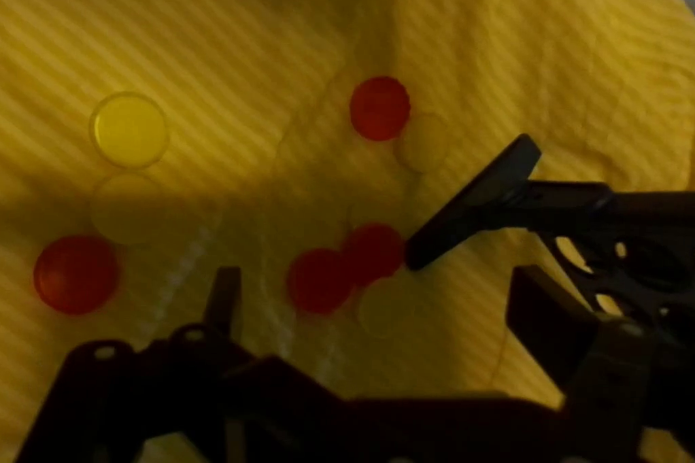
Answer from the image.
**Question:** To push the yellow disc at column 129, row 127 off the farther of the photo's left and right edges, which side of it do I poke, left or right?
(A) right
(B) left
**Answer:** (B)

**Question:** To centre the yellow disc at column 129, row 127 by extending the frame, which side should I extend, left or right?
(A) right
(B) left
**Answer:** (B)

